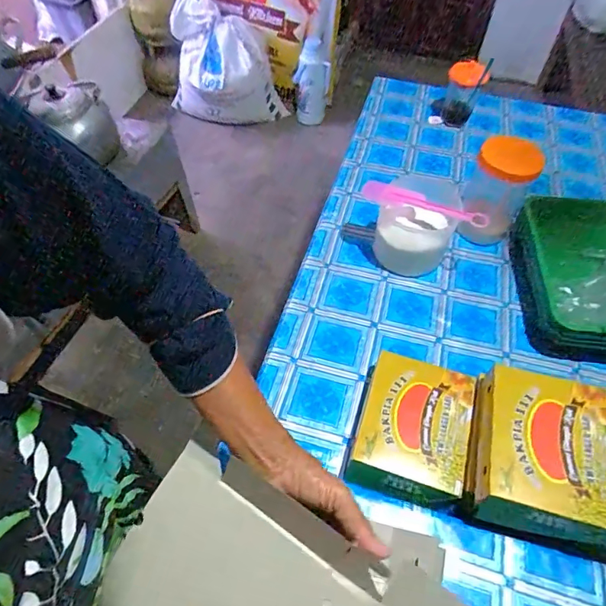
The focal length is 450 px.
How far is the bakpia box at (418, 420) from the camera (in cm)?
56.3
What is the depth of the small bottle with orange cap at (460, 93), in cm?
98.8
